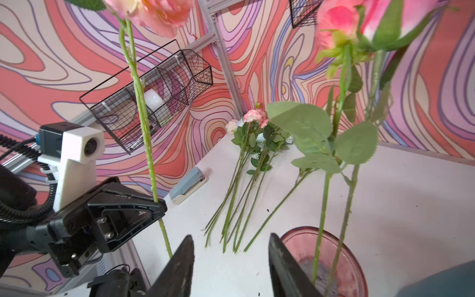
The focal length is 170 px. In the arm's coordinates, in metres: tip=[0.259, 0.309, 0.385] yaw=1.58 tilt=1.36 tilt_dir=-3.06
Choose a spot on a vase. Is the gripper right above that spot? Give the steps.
Vase: pixel (353, 288)
Where the gripper would land: below the image
Error right in the image ≈ 0.088 m
Error up in the image ≈ 0.010 m
Image right, in the arm's axes = (cos(yaw), sin(yaw)) = (cos(1.58), sin(1.58)) = (-0.009, 1.000)
Image up, in the arm's axes = (-sin(yaw), cos(yaw)) = (-1.000, -0.009)
Move = error right × image right + error up × image up = 0.088 × (-0.009, 1.000) + 0.010 × (-1.000, -0.009) = (-0.011, 0.088) m
Goal = tip + move = (0.259, 0.309) + (-0.011, 0.088) = (0.248, 0.397) m
Distance to move = √((-0.011)² + 0.088²) = 0.089 m
Lined up (within 0.02 m)? 0.089 ≥ 0.02, so no
